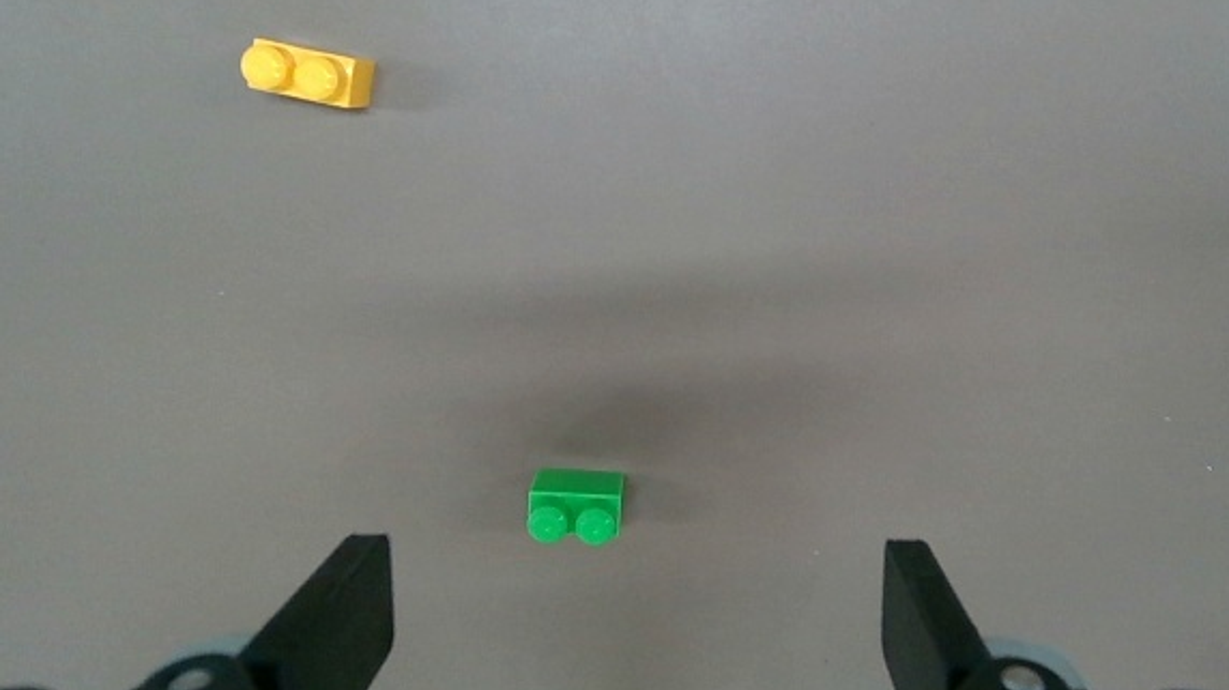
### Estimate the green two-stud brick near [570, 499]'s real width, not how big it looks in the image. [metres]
0.043 m.

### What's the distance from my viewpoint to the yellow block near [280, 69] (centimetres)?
50.1 cm.

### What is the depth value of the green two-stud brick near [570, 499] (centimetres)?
56.3 cm.

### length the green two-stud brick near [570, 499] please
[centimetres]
6.3 cm.

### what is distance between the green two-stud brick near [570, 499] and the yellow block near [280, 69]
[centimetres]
33.0 cm.

